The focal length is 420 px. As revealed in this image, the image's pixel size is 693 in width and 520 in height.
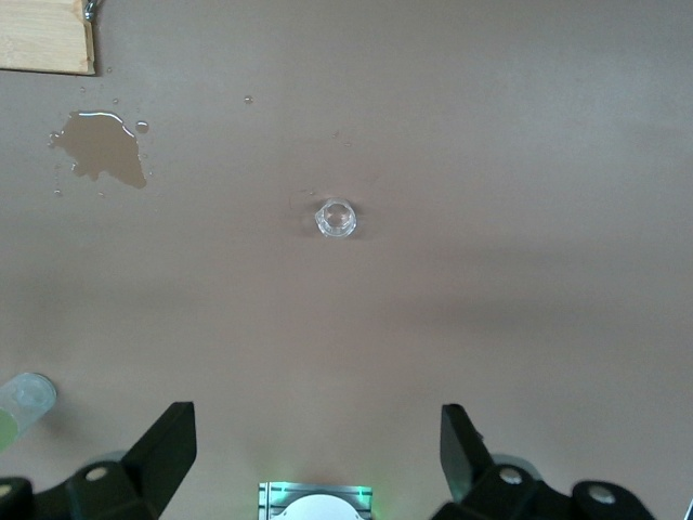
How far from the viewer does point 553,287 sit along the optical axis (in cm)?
62.9

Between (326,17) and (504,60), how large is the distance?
23.5 cm

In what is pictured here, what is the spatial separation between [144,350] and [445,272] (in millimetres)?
476

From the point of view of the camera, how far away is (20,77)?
53.5 cm

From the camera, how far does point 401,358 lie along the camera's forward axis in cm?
65.7

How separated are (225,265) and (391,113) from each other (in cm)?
31.6

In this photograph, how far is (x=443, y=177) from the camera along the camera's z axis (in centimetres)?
58.1

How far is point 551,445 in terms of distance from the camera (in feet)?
2.326

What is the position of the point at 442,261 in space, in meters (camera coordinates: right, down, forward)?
(0.136, -0.001, 0.614)

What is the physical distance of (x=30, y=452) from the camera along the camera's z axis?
2.269ft

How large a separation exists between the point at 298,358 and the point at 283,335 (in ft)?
0.147

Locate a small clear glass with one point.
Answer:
[337, 220]

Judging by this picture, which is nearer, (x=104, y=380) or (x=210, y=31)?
(x=210, y=31)

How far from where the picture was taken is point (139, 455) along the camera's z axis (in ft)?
0.376

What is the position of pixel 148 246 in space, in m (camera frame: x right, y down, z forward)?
(-0.288, -0.022, 0.600)

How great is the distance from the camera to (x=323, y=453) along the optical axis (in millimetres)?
705

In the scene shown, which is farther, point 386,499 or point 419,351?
point 386,499

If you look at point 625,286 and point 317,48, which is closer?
point 317,48
